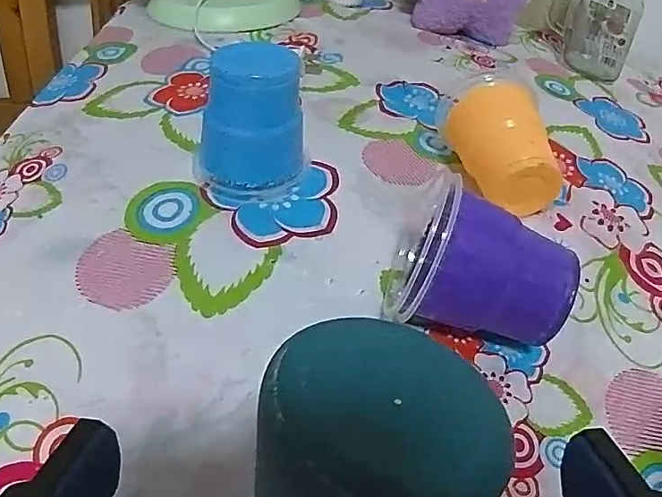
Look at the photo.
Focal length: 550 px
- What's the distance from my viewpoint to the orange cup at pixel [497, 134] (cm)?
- approx. 33.0 centimeters
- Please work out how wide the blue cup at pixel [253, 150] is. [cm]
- approx. 6.0 centimeters
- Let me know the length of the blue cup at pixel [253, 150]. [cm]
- approx. 9.4 centimeters
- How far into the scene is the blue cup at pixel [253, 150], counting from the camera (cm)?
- approx. 31.5 centimeters
